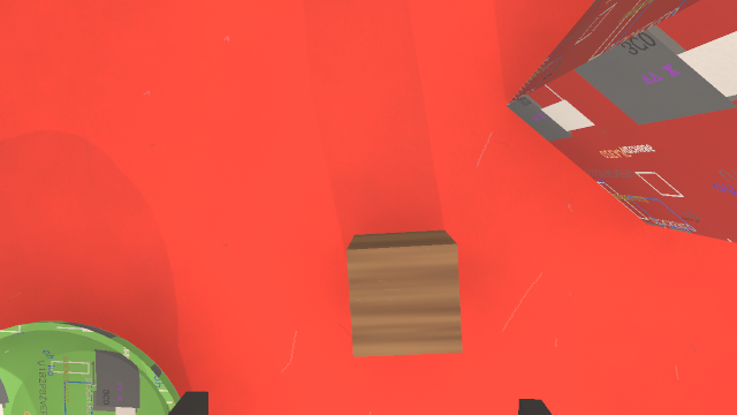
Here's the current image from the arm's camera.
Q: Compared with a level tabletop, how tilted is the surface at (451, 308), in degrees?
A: 0 degrees
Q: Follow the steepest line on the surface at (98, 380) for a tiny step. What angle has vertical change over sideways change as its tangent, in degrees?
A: 0 degrees
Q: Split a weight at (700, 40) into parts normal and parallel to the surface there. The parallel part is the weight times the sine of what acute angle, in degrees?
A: 90 degrees
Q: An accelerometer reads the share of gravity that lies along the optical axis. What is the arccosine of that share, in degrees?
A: 5 degrees
